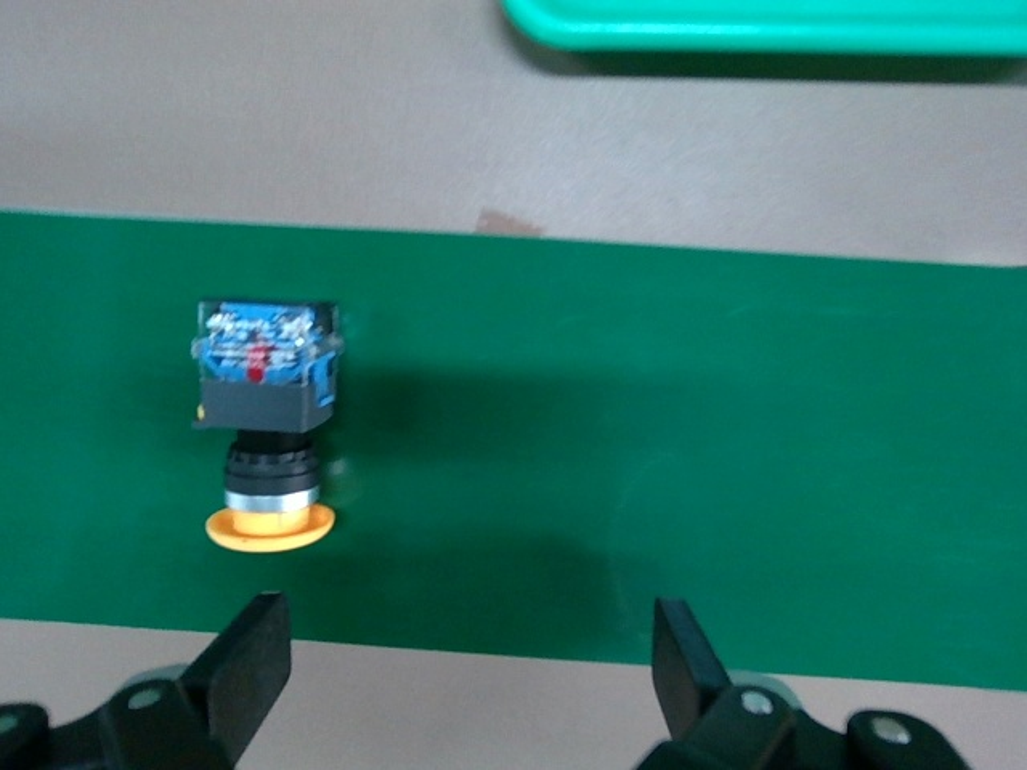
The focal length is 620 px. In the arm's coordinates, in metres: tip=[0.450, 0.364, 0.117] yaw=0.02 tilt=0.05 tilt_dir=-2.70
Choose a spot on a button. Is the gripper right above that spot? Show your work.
Button: pixel (265, 422)
Spot straight below the gripper: (491, 538)
Error right in the image ≈ -0.067 m
Error up in the image ≈ 0.045 m
Image right, in the arm's axes = (cos(yaw), sin(yaw)) = (cos(0.02), sin(0.02)) = (1.000, 0.020)
Image up, in the arm's axes = (-sin(yaw), cos(yaw)) = (-0.020, 1.000)
Move = error right × image right + error up × image up = -0.067 × (1.000, 0.020) + 0.045 × (-0.020, 1.000) = (-0.068, 0.044) m
New position = tip + move = (0.450, 0.364) + (-0.068, 0.044) = (0.382, 0.408) m
Length of the move = √((-0.068)² + 0.044²) = 0.081 m
Lined up (within 0.02 m)? 0.081 ≥ 0.02, so no
